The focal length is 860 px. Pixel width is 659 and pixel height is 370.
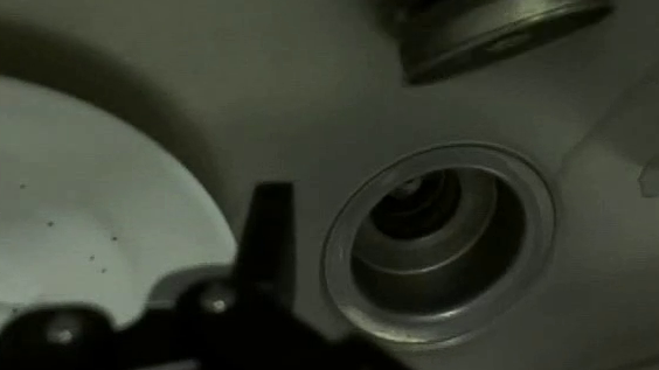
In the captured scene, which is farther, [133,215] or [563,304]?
[563,304]

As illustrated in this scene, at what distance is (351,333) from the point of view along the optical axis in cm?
41.8

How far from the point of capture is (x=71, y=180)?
12.39 inches

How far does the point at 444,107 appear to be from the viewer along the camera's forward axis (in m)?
0.354

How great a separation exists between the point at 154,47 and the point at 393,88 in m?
0.095

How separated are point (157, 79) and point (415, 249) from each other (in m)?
0.155

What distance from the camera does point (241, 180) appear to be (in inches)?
13.89

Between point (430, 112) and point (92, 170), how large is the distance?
0.136 meters

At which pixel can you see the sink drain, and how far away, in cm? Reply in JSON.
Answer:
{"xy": [439, 245], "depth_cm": 41.2}

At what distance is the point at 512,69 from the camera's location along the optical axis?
35.0 cm

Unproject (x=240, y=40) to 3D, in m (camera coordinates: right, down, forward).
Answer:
(-0.033, -0.054, 0.317)

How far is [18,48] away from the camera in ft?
0.985

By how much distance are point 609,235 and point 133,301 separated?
225mm

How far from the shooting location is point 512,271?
419mm

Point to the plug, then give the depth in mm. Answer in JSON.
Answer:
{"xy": [501, 7], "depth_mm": 270}

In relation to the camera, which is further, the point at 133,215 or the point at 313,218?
the point at 313,218

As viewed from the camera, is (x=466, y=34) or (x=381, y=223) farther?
(x=381, y=223)

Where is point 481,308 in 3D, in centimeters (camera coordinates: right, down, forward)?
(7.6, 6.1, 42.7)

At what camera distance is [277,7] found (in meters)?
0.312
